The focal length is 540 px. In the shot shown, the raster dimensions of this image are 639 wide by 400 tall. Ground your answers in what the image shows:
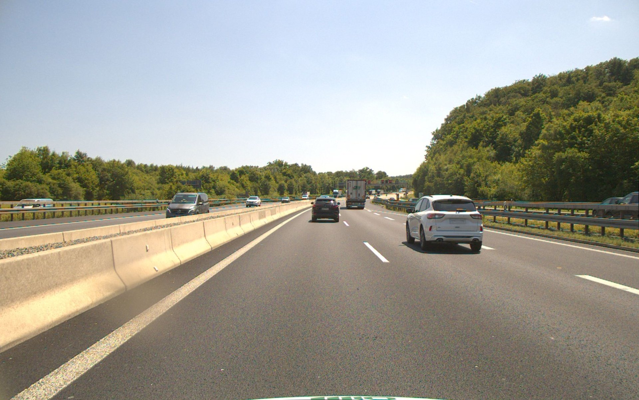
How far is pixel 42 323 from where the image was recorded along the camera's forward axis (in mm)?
6050

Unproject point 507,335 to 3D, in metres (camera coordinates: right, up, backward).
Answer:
(2.07, -1.50, -6.11)

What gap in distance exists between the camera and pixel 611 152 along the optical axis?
69.8 meters

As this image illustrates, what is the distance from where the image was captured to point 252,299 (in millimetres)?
8158

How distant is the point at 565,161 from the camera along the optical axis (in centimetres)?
7235

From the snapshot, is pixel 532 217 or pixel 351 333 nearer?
pixel 351 333

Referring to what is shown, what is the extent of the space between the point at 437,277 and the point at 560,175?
69.1m

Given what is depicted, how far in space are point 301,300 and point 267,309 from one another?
2.61 feet

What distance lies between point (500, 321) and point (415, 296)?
180cm

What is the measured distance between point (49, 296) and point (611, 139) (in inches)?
2974

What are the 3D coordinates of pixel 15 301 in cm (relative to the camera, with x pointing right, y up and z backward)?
(-332, -107, -576)

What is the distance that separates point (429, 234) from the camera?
15.9 metres

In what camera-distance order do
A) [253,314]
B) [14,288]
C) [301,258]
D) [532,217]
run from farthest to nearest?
[532,217]
[301,258]
[253,314]
[14,288]

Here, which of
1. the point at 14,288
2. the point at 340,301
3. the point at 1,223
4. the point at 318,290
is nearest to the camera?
the point at 14,288

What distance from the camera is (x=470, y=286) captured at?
382 inches

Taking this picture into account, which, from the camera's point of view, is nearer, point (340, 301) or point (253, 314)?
point (253, 314)

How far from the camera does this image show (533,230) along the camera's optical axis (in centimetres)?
2608

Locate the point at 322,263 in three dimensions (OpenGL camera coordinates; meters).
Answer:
(-0.05, -1.50, -12.65)

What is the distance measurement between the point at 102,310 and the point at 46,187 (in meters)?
80.4

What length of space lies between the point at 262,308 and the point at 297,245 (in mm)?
10114

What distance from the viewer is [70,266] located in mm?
7180

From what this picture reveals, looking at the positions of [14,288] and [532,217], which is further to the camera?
[532,217]

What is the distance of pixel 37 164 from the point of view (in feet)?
259
